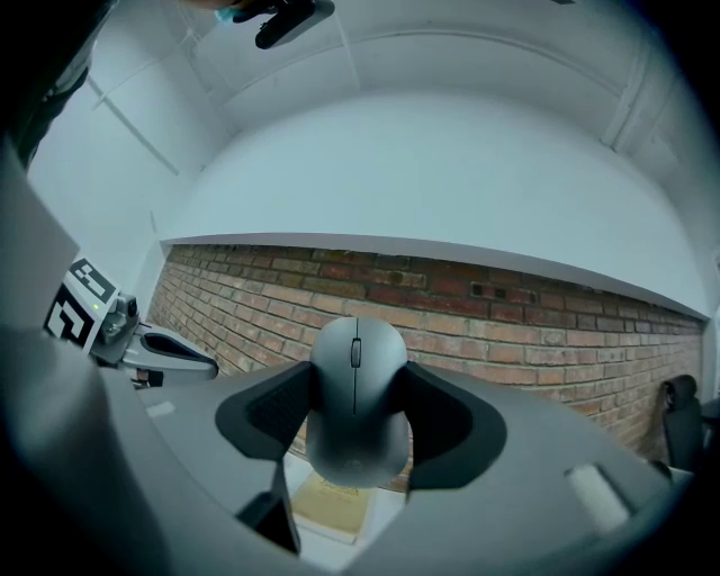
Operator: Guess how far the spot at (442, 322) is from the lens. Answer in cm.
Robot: 43.3 cm.
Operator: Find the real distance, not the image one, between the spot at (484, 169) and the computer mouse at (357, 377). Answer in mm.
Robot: 672 mm.
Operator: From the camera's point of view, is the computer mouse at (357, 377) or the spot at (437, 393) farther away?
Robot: The computer mouse at (357, 377).
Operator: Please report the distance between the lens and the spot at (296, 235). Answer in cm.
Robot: 50.3 cm.
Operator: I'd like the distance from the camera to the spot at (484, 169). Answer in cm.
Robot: 42.0 cm.
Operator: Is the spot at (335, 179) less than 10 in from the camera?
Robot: No.
